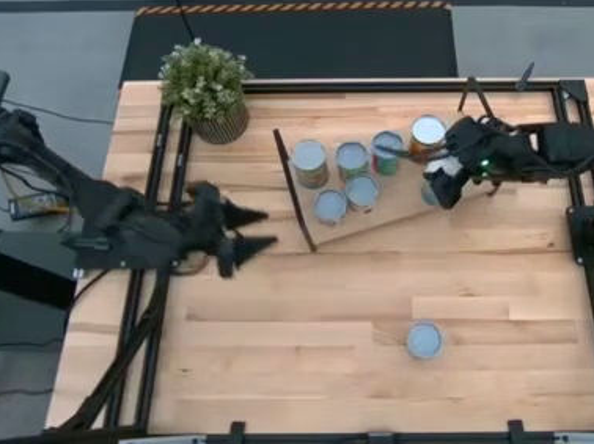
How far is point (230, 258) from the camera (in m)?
0.715
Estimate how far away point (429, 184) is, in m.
0.809
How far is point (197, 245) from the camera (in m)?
0.760
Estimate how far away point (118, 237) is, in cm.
70.5
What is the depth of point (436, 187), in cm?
79.9
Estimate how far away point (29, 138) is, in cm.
74.3
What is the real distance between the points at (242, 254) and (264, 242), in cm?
3.8
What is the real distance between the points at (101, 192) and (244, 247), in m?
0.222
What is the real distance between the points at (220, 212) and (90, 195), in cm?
19.6
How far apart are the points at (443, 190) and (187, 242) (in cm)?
40.2
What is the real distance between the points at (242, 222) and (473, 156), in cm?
40.6
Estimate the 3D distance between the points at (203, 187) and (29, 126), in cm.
30.0
